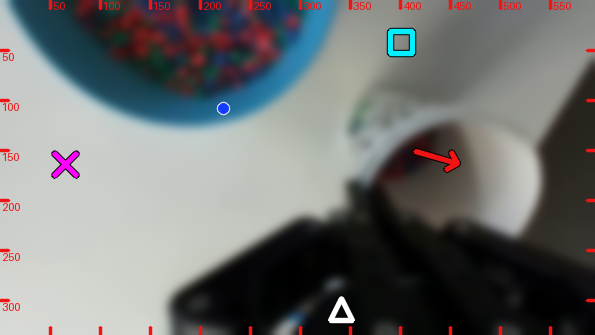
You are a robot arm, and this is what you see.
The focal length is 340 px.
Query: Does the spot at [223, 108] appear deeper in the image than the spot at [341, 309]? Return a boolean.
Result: True
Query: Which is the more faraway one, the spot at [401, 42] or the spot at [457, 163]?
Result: The spot at [401, 42]
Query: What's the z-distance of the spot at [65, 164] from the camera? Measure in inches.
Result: 11.0 inches
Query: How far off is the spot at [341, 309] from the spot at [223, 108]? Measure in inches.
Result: 6.4 inches
